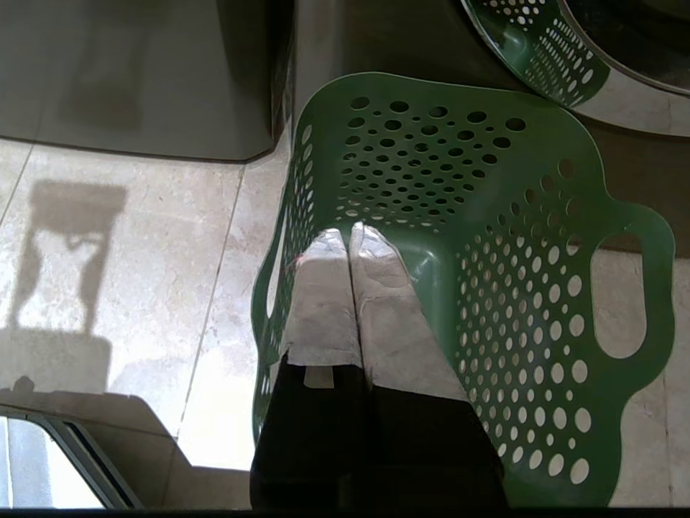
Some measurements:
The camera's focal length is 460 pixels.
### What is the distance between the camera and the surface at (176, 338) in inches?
about 24.7 in

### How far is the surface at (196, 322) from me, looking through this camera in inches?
about 25.1 in

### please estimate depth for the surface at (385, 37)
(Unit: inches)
about 16.5 in

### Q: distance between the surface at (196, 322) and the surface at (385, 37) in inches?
about 17.1 in

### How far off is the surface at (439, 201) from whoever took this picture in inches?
about 24.8 in

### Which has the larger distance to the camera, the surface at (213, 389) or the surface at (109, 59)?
the surface at (213, 389)

